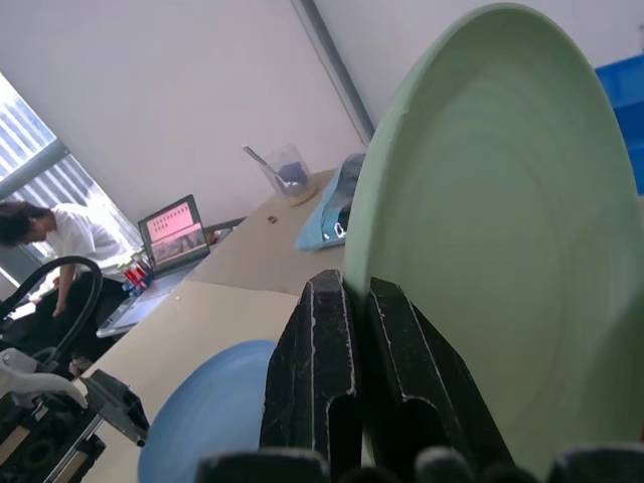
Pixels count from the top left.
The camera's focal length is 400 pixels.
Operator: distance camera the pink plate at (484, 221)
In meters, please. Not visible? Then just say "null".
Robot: null
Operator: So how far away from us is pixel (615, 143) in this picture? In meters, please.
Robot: I'd estimate 0.18 metres.
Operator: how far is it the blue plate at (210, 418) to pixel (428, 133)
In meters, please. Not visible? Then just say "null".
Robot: I'd say 0.42 metres.
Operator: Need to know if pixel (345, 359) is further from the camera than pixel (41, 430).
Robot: no
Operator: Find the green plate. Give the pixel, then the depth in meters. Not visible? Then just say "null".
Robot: (492, 210), 0.14 metres
